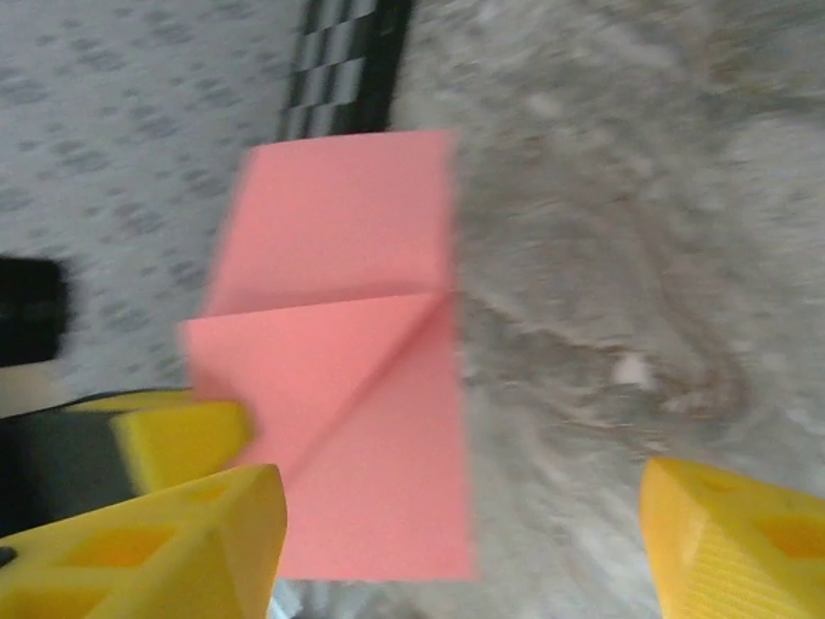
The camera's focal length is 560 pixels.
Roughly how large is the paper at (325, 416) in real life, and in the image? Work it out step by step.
Real size ≈ 18.0 cm
Endpoints: (312, 139), (334, 579)
Size in pixels = √((334 − 312)² + (579 − 139)²) = 441 px
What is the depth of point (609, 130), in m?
0.311
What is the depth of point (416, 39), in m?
0.497
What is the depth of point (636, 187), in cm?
29.2
